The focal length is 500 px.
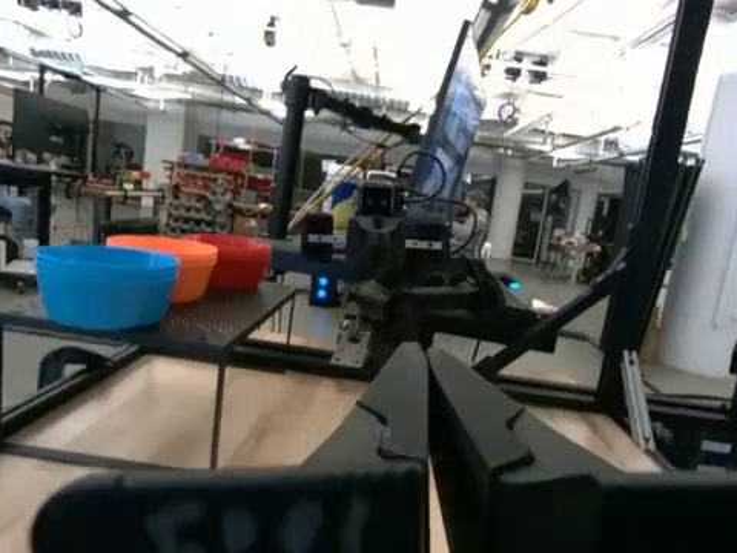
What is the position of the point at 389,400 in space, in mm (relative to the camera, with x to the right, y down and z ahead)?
(3, 19, 78)

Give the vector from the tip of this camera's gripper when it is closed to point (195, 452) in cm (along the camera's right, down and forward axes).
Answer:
(-21.4, 18.4, 47.0)

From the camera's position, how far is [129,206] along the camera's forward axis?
4.457 m

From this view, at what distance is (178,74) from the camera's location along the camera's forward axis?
15.125ft

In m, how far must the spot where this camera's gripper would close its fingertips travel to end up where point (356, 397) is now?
0.731

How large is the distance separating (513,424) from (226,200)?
4636 mm

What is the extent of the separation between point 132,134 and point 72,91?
0.633 m

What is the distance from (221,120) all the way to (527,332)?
4411 mm

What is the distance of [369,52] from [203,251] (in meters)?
4.339

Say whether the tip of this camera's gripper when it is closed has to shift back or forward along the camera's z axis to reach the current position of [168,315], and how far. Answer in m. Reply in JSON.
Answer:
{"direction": "forward", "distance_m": 0.457}

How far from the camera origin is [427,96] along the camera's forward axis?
4583 mm

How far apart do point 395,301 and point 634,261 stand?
394 millimetres

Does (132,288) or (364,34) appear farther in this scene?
(364,34)

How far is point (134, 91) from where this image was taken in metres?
4.640

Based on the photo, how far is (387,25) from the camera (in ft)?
14.510

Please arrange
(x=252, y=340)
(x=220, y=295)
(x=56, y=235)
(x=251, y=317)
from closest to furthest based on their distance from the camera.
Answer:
(x=251, y=317), (x=220, y=295), (x=252, y=340), (x=56, y=235)

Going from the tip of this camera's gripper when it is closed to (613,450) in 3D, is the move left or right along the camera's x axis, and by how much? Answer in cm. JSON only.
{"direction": "right", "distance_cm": 34.1}

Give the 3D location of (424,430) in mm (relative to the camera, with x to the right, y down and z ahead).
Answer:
(8, 21, 68)

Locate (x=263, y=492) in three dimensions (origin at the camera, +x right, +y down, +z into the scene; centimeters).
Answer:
(-0.8, 1.5, 3.6)

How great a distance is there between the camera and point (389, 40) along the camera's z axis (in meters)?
4.458

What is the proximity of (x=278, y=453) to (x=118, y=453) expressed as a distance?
0.578 feet

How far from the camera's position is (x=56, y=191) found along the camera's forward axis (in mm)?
4353

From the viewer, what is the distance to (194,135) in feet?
15.644

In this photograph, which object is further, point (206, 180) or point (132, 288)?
point (206, 180)

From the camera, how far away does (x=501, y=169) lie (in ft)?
14.263

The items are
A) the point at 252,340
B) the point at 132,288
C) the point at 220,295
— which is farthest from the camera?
the point at 252,340

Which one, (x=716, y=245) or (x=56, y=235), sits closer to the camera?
(x=716, y=245)
